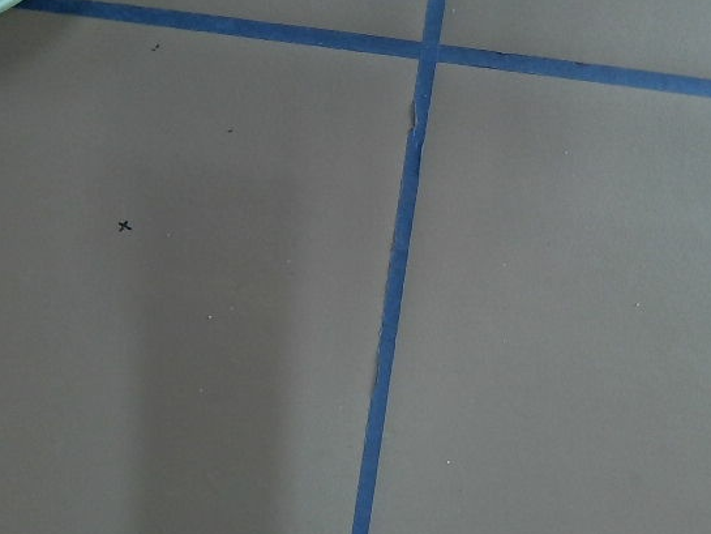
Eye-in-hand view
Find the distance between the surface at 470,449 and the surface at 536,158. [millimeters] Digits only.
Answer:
179
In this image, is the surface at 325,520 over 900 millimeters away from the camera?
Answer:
No.
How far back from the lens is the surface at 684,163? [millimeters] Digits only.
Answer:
357
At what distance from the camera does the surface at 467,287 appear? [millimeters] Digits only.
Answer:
362
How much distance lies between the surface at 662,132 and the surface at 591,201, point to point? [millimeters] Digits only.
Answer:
57
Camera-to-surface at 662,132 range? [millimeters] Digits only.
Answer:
356
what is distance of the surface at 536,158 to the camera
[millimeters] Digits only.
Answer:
358
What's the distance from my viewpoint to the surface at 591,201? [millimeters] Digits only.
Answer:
358
